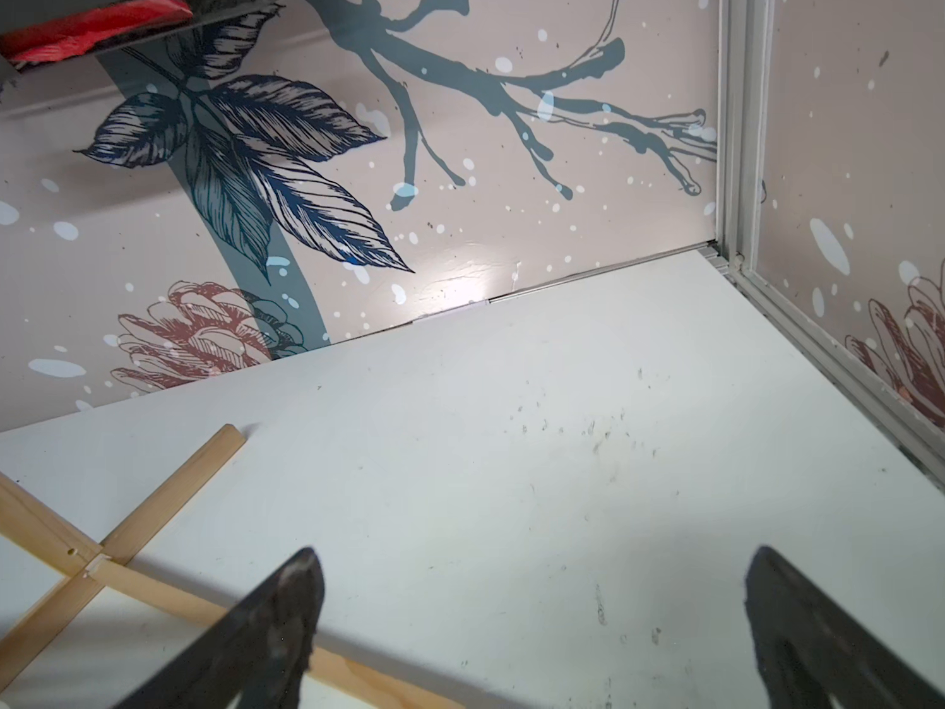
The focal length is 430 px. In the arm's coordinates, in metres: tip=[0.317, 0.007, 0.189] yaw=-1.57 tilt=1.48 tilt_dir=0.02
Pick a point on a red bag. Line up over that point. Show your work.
Red bag: at (101, 33)
Where the gripper would land: below the image
Offset right in the image ~ -0.278 m
Offset up in the image ~ 0.292 m
Image right, in the arm's axes = (cos(yaw), sin(yaw)) = (cos(-1.57), sin(-1.57)) = (0.001, -1.000)
Image up, in the arm's axes = (-sin(yaw), cos(yaw)) = (1.000, 0.001)
Move = offset right * image right + offset up * image up = -0.278 * (0.001, -1.000) + 0.292 * (1.000, 0.001) = (0.292, 0.278) m
Goal = tip + move = (0.317, 0.007) + (0.292, 0.278) = (0.609, 0.285) m
Length of the move = sqrt(0.292**2 + 0.278**2) = 0.403 m
Lined up to begin with (within 0.02 m)? 0.403 >= 0.02, so no
